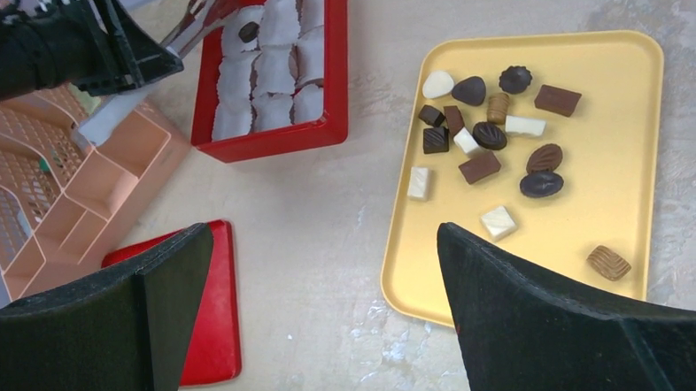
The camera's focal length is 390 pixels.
<question>Does the brown chocolate seen at (606, 262) appear somewhere other than left of the photo's centre?</question>
<answer>yes</answer>
<question>Sideways bump of the brown chocolate seen at (606, 262) with the gripper: leading edge is right or left, camera view?</question>
<answer>right</answer>
